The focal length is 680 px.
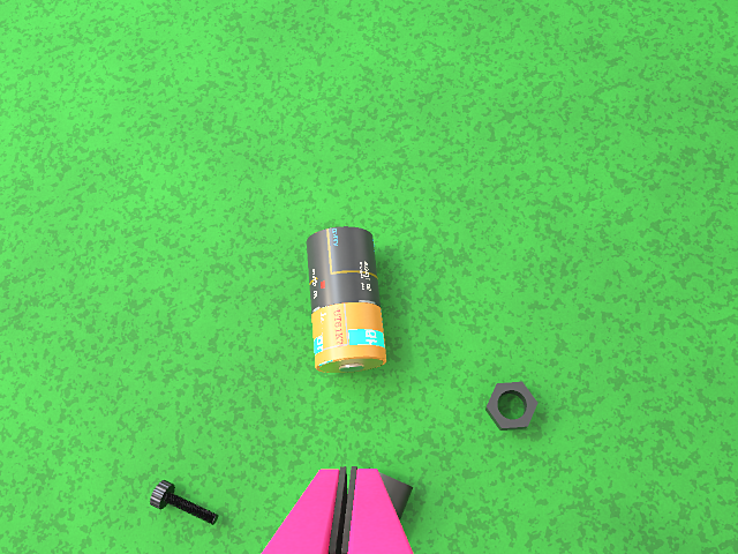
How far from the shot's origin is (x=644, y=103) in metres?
0.282

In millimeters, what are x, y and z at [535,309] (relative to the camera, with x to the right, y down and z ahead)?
(65, 13, 259)

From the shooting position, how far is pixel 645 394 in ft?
0.802

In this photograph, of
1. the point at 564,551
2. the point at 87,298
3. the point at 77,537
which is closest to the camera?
the point at 564,551

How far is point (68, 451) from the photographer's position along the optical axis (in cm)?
26.2

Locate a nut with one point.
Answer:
[522, 395]

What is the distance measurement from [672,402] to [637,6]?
17.5cm

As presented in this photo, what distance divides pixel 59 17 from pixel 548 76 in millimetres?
233

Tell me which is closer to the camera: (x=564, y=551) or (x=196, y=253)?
(x=564, y=551)

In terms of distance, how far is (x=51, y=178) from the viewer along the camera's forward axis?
301mm

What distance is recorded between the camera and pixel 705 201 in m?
0.265

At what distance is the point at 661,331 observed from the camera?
251 mm

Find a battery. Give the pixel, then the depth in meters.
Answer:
(345,300), 0.241 meters

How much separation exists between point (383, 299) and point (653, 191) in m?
0.118

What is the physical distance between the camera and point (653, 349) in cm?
24.9

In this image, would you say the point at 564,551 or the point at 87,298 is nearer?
the point at 564,551

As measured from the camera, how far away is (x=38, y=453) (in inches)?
10.36

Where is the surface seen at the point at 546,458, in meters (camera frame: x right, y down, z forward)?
(0.064, 0.066, 0.241)

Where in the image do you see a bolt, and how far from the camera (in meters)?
[167, 498], 0.246 meters

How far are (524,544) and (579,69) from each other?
7.68 inches
